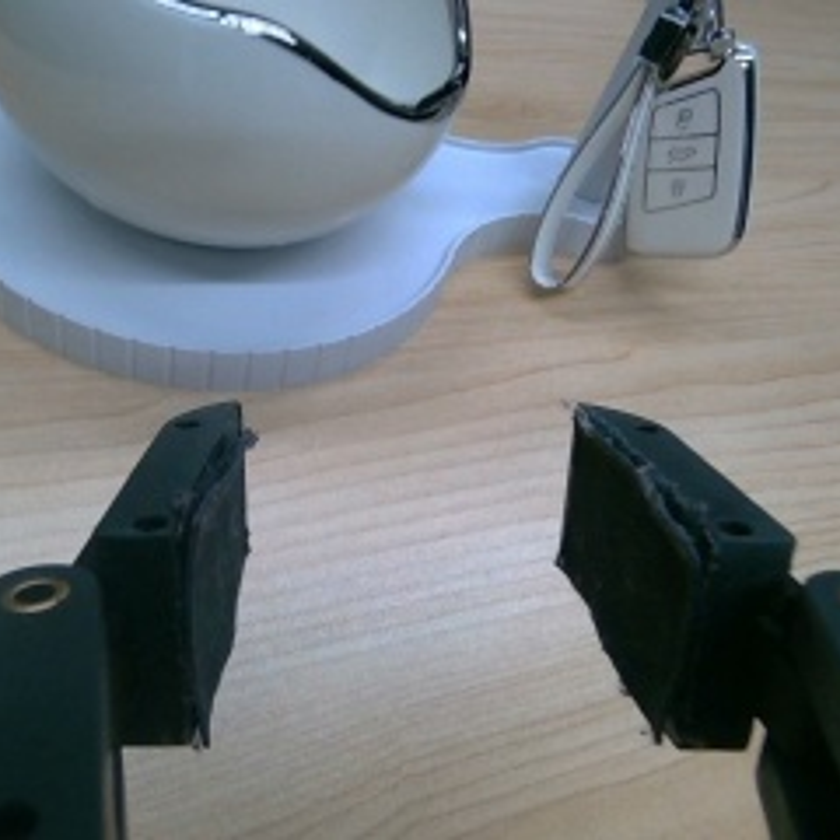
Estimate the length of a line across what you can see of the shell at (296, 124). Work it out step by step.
True span ≈ 10.9 cm
Endpoints: (19, 124), (449, 124)
Span in the image = 449 − 19 = 430 px
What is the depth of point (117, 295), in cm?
20.9
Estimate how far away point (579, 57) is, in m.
0.407
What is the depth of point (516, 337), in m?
0.252
